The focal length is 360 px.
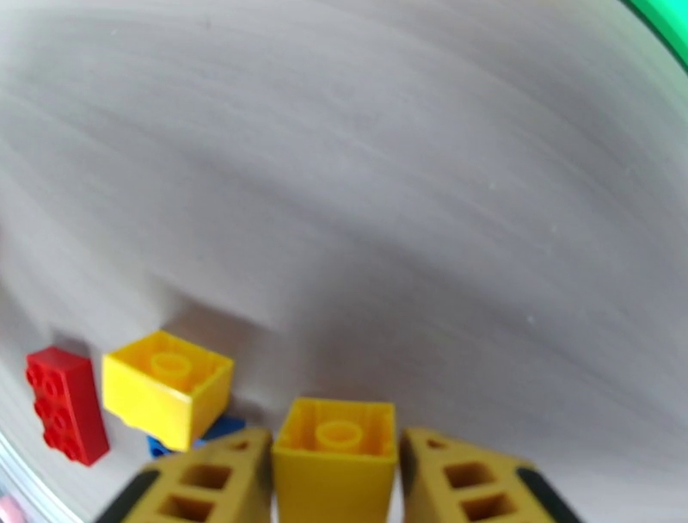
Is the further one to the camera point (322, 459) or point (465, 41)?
point (465, 41)

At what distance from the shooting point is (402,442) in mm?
86

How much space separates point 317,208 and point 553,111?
0.085 m

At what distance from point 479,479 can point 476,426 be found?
0.133 ft

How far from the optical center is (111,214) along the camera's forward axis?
0.368 ft

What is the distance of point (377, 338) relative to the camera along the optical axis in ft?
0.348

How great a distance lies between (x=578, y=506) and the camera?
4.09 inches

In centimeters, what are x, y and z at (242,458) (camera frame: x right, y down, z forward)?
(-2.2, 4.4, 7.0)

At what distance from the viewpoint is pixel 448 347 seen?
0.342 ft

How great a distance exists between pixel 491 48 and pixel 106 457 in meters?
0.236

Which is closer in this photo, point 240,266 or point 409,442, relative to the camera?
point 409,442

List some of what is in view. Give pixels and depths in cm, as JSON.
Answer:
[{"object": "small yellow lego", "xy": [335, 447], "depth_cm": 7.6}]

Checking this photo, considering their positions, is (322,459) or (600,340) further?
(600,340)

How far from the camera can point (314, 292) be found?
107mm

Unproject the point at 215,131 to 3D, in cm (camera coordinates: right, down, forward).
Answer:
(-4.0, -4.3, 10.6)

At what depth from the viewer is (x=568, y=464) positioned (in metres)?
0.103

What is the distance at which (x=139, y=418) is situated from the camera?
84mm

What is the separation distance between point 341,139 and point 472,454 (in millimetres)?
92
